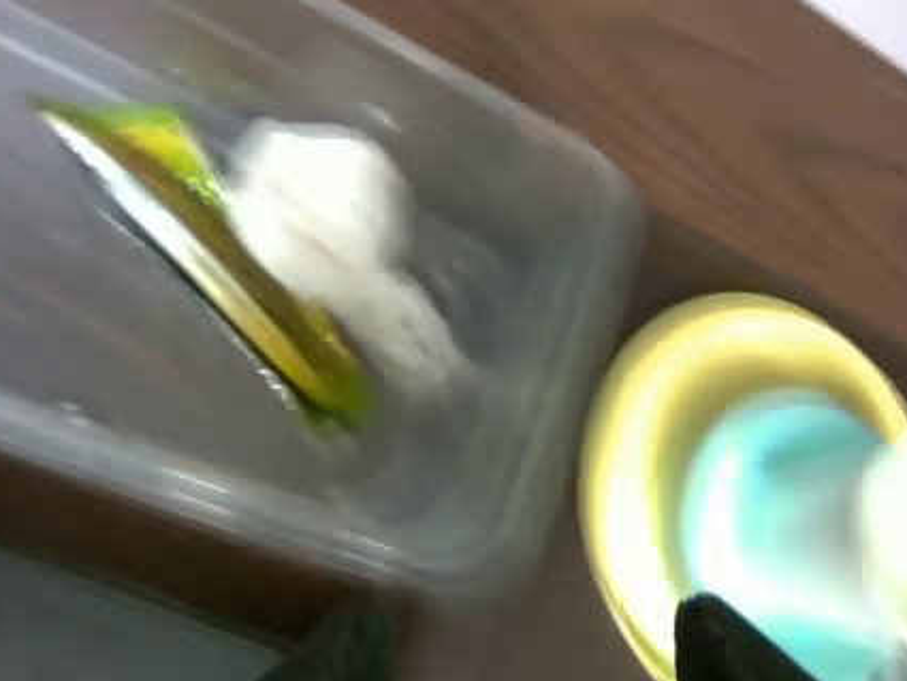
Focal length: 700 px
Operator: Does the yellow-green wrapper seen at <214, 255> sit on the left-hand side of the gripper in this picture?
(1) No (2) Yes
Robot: 2
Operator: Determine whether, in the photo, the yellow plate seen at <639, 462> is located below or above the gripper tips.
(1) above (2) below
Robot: 1
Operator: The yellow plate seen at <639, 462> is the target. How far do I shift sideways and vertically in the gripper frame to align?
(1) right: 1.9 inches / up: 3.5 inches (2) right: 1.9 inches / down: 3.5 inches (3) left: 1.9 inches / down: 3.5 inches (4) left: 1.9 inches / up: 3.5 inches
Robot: 2
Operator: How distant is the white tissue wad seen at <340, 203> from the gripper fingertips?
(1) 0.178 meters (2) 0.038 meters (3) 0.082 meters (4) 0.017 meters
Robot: 1
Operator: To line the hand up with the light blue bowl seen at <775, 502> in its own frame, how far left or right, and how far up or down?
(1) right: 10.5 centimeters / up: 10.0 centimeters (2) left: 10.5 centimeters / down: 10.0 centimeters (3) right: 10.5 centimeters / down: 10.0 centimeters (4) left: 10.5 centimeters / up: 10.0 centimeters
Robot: 3
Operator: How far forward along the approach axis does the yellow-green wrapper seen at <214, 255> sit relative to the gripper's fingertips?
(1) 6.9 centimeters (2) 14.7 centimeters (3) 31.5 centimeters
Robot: 2
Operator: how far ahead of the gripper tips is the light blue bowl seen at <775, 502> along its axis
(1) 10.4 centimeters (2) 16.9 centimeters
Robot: 2
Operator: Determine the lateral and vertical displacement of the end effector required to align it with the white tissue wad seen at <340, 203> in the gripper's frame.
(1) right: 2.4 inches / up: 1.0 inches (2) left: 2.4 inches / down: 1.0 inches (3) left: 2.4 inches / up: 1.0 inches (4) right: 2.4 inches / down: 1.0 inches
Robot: 3
